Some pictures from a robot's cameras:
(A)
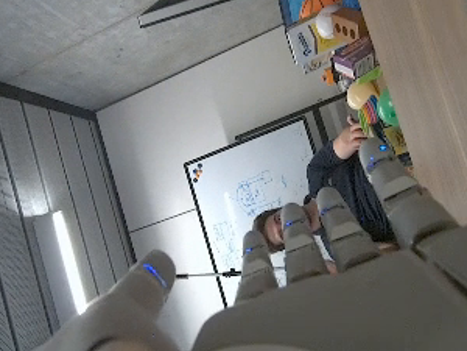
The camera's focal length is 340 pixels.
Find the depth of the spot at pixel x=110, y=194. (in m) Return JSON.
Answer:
{"result_m": 2.48}
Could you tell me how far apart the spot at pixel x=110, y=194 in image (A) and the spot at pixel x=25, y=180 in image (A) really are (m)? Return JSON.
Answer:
{"result_m": 0.70}
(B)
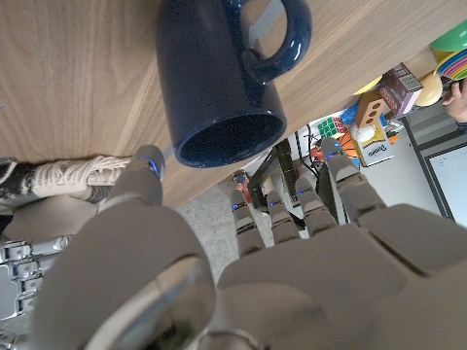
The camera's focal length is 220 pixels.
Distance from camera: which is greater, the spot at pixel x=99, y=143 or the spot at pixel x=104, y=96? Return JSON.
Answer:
{"result": "spot at pixel x=99, y=143"}
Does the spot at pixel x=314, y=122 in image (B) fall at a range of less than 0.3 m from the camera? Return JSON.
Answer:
{"result": false}
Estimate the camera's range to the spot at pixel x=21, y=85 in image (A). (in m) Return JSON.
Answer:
{"result_m": 1.98}
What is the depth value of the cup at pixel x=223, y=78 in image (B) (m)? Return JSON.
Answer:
{"result_m": 0.12}
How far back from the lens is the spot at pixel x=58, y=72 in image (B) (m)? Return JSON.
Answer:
{"result_m": 0.19}
